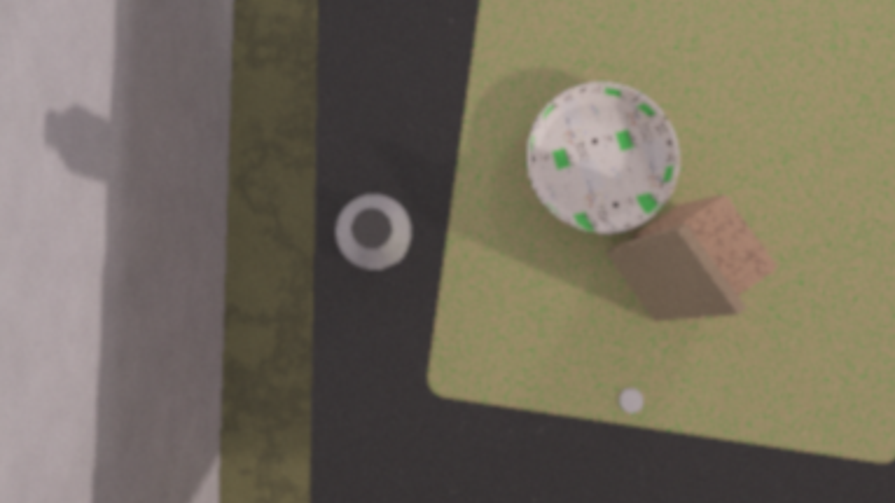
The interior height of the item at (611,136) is 2 cm.
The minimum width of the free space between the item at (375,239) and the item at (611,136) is 12 cm.
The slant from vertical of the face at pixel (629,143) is 90 deg.
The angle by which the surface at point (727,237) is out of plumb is 90 deg.
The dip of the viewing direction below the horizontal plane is 85 deg.
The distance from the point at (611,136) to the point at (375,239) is 28 cm.
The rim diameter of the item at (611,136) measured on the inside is 13 cm.
